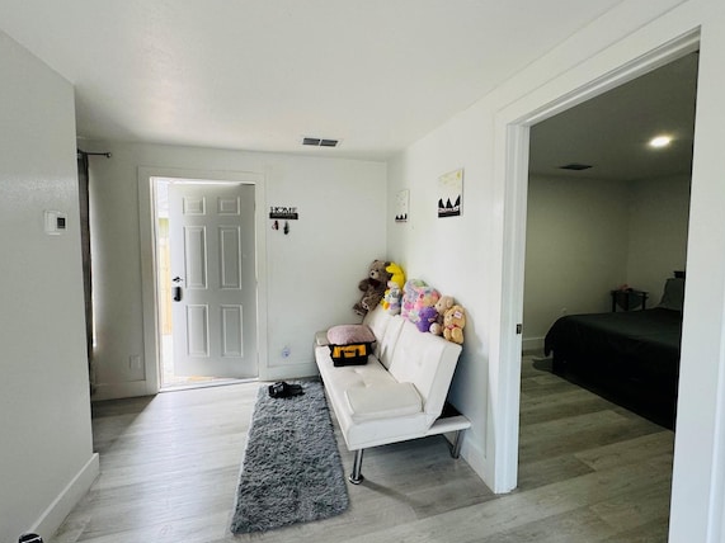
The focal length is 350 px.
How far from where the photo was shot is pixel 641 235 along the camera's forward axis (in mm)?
4762

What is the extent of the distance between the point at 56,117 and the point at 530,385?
410cm

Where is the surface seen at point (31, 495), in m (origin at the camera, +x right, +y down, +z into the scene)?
(-1.49, 1.01, 1.66)

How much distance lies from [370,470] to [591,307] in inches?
169

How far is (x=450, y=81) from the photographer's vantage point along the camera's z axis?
185cm

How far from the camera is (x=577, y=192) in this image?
4669 millimetres

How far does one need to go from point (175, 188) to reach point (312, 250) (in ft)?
4.84

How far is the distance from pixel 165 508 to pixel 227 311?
76.2 inches

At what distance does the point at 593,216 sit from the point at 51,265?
5678mm

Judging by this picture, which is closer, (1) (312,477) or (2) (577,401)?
(1) (312,477)

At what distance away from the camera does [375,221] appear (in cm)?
380

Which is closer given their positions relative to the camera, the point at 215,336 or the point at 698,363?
the point at 698,363

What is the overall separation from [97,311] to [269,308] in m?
1.49

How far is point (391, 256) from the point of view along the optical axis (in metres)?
3.71

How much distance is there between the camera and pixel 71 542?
5.74ft

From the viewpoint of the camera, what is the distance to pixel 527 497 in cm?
198

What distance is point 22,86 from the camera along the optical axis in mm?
1585

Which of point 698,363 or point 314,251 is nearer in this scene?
point 698,363

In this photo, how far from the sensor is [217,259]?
3.59 meters

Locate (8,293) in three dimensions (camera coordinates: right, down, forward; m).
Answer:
(-1.47, 0.09, 1.51)

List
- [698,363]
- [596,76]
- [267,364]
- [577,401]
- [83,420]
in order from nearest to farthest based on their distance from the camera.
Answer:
[698,363] → [596,76] → [83,420] → [577,401] → [267,364]

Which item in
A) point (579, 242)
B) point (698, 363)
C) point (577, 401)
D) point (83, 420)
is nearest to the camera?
point (698, 363)

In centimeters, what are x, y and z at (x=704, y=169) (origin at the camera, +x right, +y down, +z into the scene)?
(103, -31, 100)
